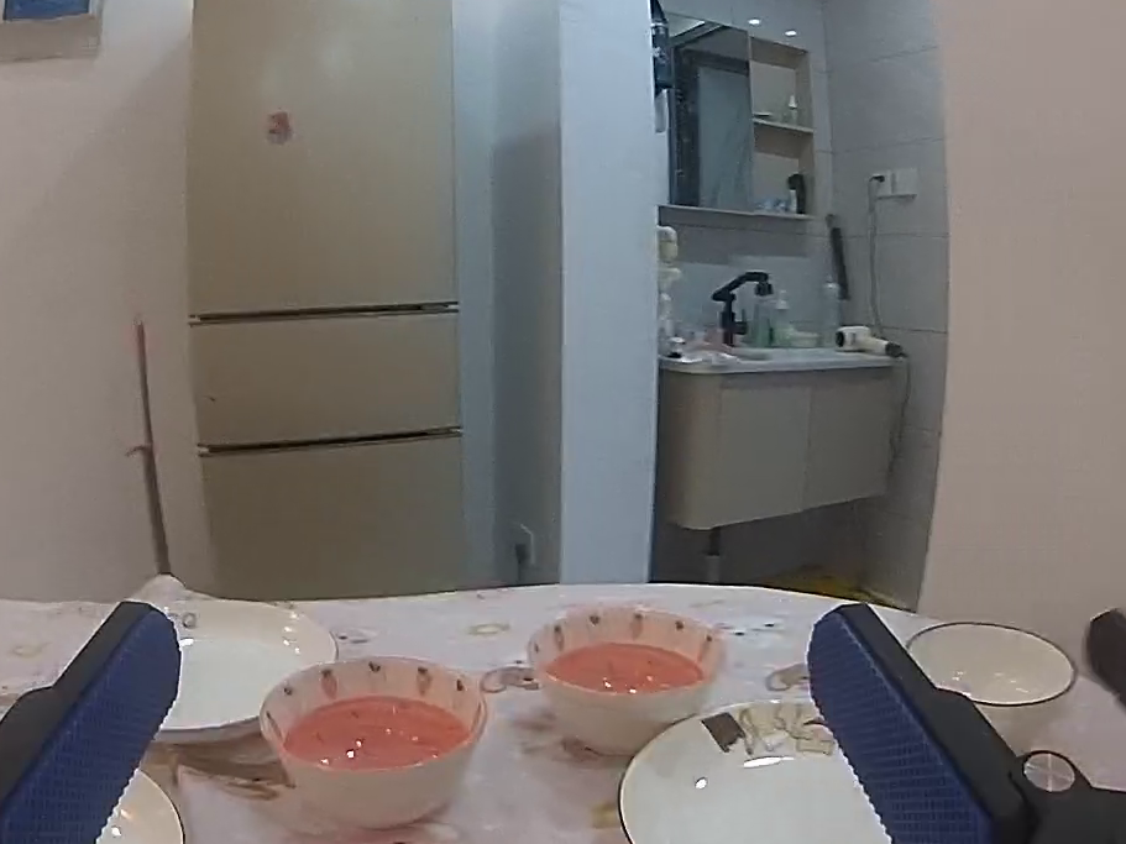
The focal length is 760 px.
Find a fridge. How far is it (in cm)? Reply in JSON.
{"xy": [321, 103], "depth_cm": 134.0}
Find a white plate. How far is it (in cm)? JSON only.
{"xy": [747, 811], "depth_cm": 35.1}
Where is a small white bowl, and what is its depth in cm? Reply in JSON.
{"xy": [617, 722], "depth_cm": 39.5}
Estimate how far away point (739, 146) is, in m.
2.194
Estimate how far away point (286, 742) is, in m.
0.372
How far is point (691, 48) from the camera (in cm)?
211.4
